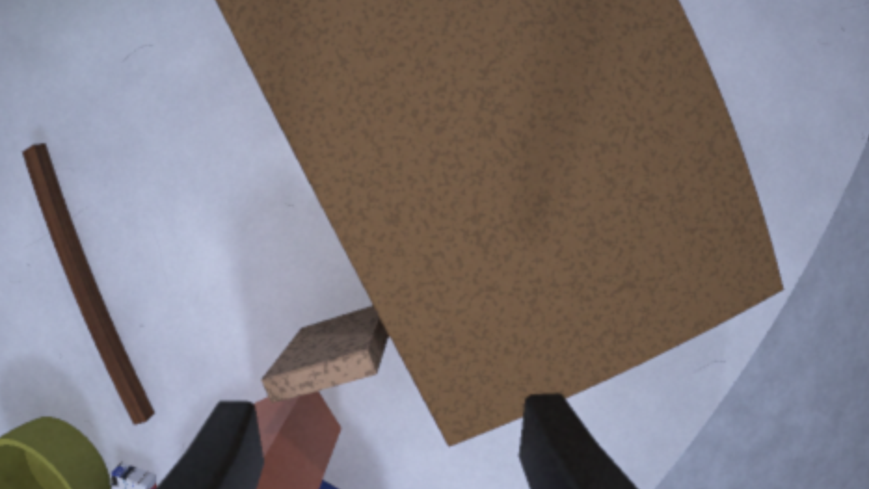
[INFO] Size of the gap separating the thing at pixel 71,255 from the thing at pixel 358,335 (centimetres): 9
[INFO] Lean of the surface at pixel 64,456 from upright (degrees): 4
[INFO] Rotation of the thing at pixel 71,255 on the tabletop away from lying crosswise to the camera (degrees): 71
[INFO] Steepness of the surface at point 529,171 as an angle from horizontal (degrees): 0
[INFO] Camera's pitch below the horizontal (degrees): 80
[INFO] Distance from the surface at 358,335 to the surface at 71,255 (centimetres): 14
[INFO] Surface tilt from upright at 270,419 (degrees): 0
